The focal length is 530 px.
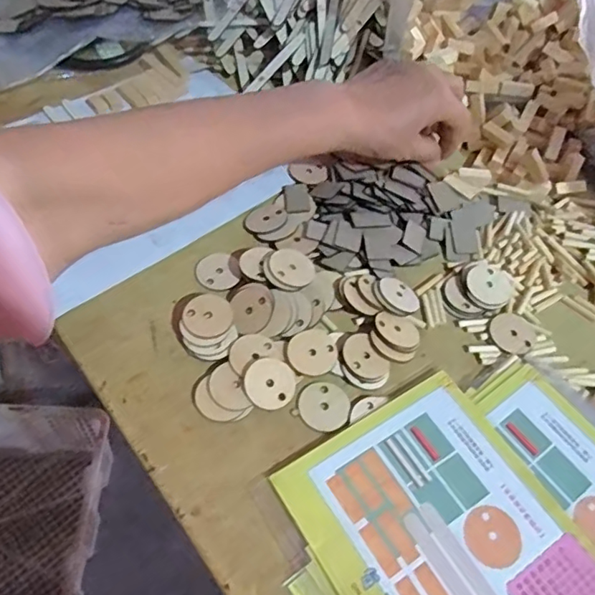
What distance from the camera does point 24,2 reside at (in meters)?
0.580

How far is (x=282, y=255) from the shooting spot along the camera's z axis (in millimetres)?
402

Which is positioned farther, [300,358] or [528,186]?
[528,186]

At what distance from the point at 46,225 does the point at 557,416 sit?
0.344 m

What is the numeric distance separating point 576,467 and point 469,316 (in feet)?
0.408

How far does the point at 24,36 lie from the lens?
551 millimetres

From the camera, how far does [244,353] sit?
14.58 inches

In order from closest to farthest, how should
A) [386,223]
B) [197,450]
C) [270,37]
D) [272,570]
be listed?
[272,570], [197,450], [386,223], [270,37]

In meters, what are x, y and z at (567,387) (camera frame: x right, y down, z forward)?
(0.192, 0.064, 0.380)

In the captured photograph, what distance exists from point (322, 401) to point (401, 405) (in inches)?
2.08

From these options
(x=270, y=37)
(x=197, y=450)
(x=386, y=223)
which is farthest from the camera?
(x=270, y=37)

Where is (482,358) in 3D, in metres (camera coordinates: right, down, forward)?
(0.136, 0.045, 0.392)

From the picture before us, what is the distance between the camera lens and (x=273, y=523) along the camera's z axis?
317mm

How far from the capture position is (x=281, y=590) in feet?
0.991

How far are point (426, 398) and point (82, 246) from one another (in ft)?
0.805

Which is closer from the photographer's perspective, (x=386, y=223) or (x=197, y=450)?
(x=197, y=450)

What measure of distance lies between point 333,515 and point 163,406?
0.131 metres

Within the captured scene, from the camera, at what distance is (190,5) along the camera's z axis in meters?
0.589

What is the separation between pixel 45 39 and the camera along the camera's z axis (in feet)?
1.777

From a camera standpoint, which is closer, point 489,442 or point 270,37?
point 489,442

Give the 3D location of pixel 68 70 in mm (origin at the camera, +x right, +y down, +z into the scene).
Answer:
(-226, -224, 526)

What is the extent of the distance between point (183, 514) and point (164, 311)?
0.144m

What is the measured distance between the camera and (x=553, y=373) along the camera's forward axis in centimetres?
38.4
